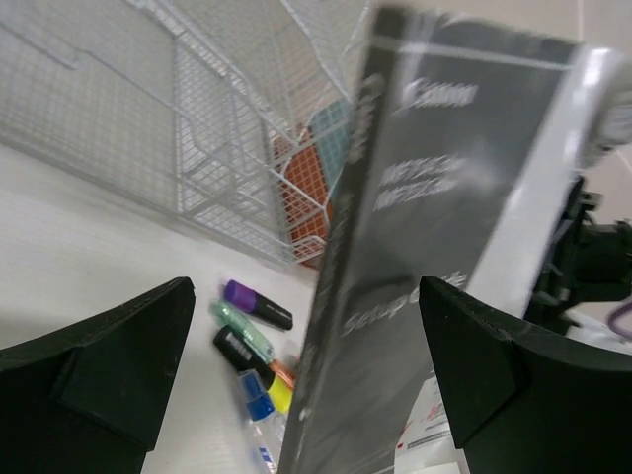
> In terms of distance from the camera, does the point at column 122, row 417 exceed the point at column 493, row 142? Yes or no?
No.
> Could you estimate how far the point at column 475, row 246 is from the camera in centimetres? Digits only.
16.2
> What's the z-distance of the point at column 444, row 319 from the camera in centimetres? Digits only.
12.2
